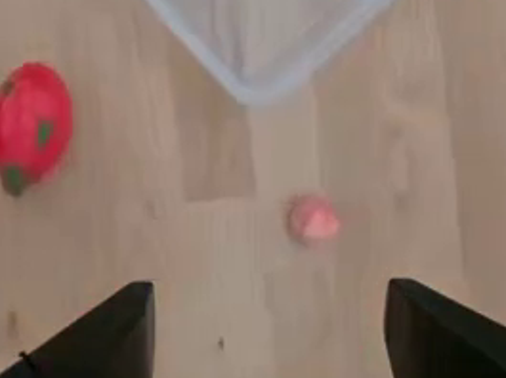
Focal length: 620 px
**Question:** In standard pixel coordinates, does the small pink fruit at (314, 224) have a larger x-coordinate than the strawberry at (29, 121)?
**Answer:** yes

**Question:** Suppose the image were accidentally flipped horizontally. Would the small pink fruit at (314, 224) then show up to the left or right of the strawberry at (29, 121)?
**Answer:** left

